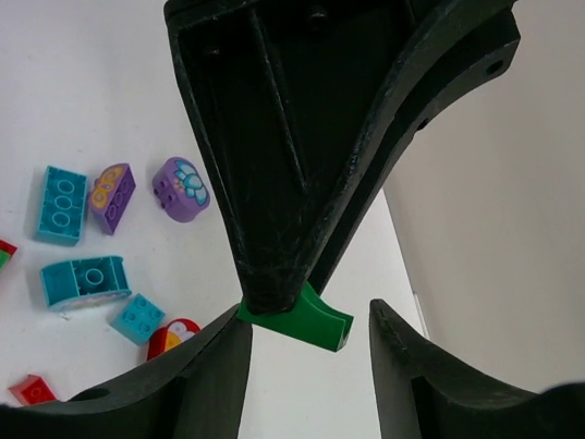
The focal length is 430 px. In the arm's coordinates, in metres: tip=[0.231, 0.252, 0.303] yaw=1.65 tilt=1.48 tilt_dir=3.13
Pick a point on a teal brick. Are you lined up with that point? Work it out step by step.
Teal brick: at (84, 283)
Going straight down, the gripper lands at: (63, 429)
Offset right in the image: about -0.025 m, after correcting for the viewing angle (in raw pixels, the point is right of the landing spot)
Offset up in the image: about 0.098 m
Image right, in the arm's axes = (cos(yaw), sin(yaw)) = (cos(1.65), sin(1.65)) = (-0.079, 0.997)
Image up, in the arm's axes = (-sin(yaw), cos(yaw)) = (-0.997, -0.079)
Move = offset right * image right + offset up * image up = -0.025 * (-0.079, 0.997) + 0.098 * (-0.997, -0.079) = (-0.096, -0.033) m
New position = tip + move = (0.231, 0.252) + (-0.096, -0.033) = (0.135, 0.219) m
Length of the move = sqrt((-0.096)^2 + (-0.033)^2) = 0.102 m
Lined up (within 0.02 m)? 0.102 >= 0.02, so no
